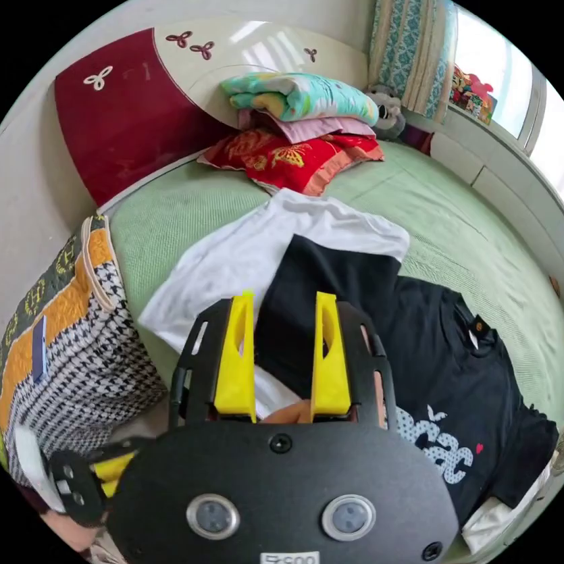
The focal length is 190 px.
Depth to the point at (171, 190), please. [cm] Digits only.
57.2
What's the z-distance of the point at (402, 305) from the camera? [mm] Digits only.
339
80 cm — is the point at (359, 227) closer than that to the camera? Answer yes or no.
Yes.
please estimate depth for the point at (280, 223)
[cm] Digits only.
37.5
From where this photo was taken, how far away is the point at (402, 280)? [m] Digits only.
0.374
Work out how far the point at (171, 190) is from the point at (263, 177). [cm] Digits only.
33.1
